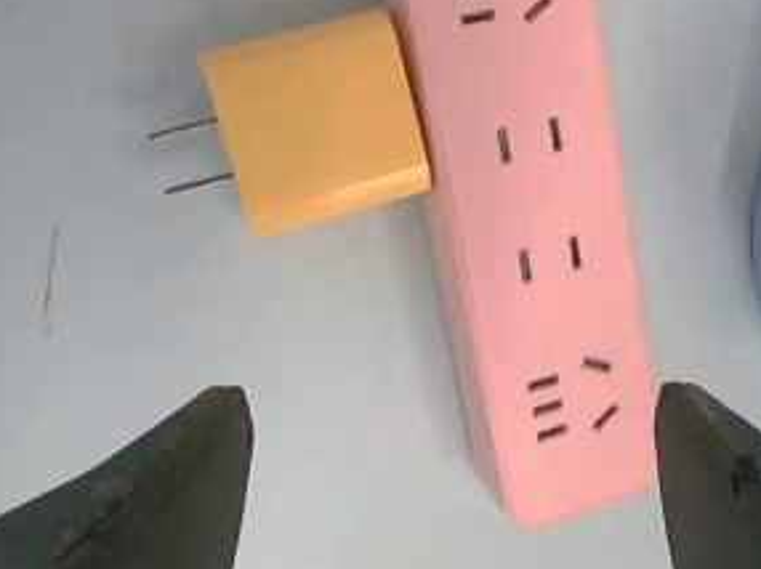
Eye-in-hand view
depth to the yellow plug at x=312, y=105 - 22.3 cm.
object width the yellow plug at x=312, y=105 - 4.1 cm.
